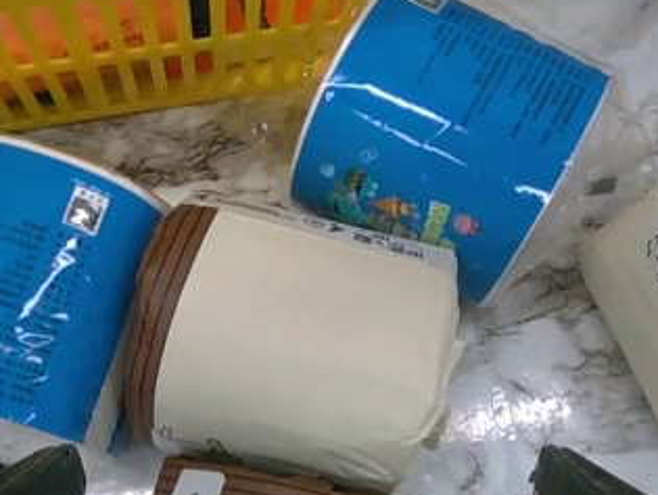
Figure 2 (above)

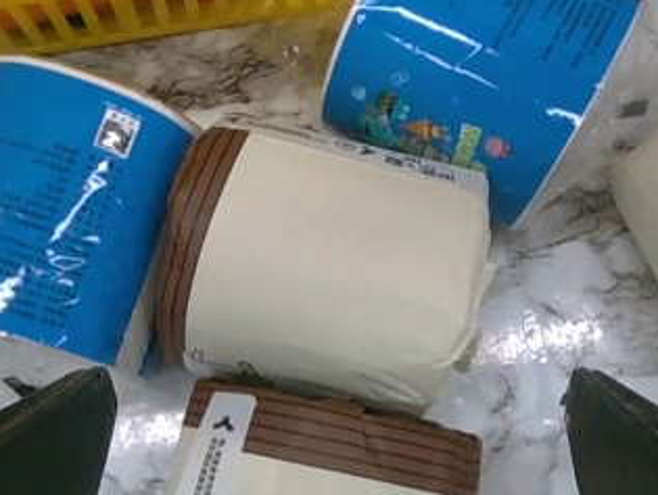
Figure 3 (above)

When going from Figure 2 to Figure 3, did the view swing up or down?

down

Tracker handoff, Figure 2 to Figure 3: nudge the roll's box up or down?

up

